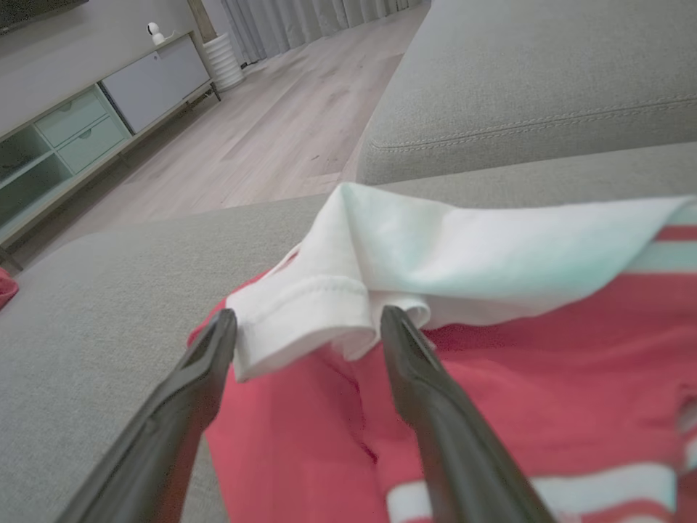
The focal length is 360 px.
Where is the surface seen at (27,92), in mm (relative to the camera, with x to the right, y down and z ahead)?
(-1756, -941, 1781)

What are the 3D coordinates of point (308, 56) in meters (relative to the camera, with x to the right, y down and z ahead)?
(-0.310, -1.571, 2.837)

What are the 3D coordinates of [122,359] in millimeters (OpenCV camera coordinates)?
(-137, 59, 197)

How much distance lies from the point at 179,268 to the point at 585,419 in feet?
0.850

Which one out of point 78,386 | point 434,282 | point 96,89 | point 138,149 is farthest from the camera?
point 138,149

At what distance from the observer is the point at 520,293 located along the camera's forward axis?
10.3cm

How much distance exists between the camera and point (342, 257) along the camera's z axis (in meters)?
0.108

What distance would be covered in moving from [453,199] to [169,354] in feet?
0.644

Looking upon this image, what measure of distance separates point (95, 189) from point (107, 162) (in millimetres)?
274

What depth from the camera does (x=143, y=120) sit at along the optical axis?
6.819ft

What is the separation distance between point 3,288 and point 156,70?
92.59 inches

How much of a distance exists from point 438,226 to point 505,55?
0.416 metres

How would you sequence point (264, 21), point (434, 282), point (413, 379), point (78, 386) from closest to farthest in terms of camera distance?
1. point (413, 379)
2. point (434, 282)
3. point (78, 386)
4. point (264, 21)

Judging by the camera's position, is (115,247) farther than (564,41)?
No

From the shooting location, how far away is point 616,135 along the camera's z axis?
350mm

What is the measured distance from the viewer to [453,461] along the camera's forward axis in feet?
0.209

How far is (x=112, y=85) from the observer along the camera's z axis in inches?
74.19

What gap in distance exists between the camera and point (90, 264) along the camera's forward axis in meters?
0.343

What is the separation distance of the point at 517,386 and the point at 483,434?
0.207 feet

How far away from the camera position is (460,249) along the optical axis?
0.114 meters

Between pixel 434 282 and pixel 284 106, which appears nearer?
pixel 434 282

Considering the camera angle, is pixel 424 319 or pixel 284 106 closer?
pixel 424 319

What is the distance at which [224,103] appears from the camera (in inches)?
101.98
